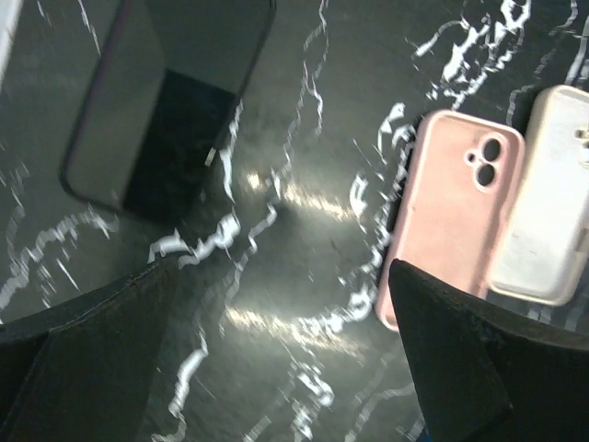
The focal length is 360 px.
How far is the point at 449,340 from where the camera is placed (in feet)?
0.317

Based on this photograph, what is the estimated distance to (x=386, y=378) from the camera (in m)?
0.266

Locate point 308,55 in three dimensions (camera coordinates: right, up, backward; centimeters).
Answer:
(1.3, 10.2, -21.7)

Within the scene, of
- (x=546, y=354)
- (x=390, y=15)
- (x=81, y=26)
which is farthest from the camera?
(x=390, y=15)

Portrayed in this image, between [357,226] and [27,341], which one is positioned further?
[357,226]

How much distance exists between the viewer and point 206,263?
22.7 cm

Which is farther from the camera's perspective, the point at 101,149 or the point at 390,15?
the point at 390,15

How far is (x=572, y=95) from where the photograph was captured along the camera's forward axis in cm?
25.1

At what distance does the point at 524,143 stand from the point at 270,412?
0.258 meters

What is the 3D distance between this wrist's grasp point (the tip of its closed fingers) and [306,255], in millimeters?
90

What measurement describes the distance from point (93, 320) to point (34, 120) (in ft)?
0.543

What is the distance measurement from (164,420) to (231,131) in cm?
19.5

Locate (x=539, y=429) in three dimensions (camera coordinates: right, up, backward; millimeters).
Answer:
(47, -38, -66)

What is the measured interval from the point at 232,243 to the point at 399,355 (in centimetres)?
15.0

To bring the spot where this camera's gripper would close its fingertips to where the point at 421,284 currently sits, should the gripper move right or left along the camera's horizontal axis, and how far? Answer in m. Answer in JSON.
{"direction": "right", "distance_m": 0.046}

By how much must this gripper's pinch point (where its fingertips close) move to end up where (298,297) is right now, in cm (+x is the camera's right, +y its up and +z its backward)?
(0.9, -3.1, -9.3)

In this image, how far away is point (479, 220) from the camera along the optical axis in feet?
0.835

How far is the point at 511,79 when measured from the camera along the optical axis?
0.803 ft

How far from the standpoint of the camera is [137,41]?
193 millimetres

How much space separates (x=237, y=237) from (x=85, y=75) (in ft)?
0.410

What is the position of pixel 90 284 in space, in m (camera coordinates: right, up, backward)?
(-0.119, -0.036, -0.217)

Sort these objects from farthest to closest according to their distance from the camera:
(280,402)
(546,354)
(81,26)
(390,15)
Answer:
(280,402) → (390,15) → (81,26) → (546,354)

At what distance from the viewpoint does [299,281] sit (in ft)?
0.789

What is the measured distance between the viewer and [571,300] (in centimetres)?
28.6

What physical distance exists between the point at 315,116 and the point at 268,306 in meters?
0.126

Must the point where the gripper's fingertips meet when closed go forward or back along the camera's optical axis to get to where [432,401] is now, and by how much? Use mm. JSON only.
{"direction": "back", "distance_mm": 41}

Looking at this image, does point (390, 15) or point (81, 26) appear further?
point (390, 15)
